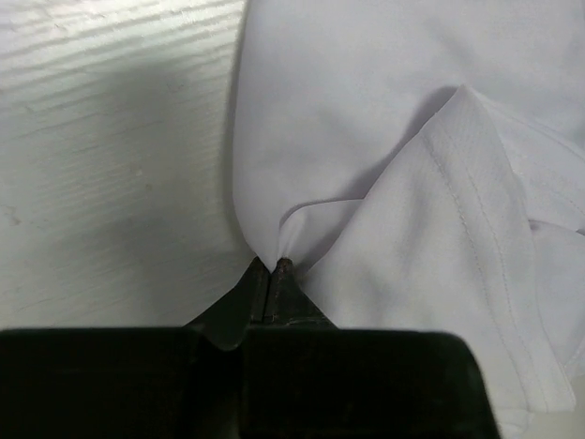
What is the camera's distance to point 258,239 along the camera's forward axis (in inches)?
5.59

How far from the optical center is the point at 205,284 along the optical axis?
153 mm

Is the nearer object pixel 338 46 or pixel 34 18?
pixel 34 18

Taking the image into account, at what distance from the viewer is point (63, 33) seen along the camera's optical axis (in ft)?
0.354

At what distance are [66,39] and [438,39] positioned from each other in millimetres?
130

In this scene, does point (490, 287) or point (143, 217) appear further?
point (490, 287)

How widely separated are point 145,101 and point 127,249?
5.4cm

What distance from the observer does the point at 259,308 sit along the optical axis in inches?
3.65

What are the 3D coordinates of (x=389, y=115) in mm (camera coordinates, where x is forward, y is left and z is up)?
(144, -38, 40)

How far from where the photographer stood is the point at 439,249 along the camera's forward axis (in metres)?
0.148

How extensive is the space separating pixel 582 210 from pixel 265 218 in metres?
0.155

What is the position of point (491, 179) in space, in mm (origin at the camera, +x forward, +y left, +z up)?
(143, -77, 15)

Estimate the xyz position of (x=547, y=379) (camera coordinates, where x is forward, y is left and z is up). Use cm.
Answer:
(18.5, -12.9, -8.1)

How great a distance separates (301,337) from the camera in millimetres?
34

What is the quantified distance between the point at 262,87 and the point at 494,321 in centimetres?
14.4

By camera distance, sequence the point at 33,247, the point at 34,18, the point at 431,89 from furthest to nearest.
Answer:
1. the point at 431,89
2. the point at 33,247
3. the point at 34,18

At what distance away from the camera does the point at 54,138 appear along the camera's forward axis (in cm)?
11.6

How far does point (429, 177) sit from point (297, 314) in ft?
0.275

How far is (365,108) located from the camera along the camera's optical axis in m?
0.140

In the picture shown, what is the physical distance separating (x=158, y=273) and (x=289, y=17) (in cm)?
10.5

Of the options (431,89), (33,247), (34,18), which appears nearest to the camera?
(34,18)

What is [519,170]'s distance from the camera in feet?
0.533
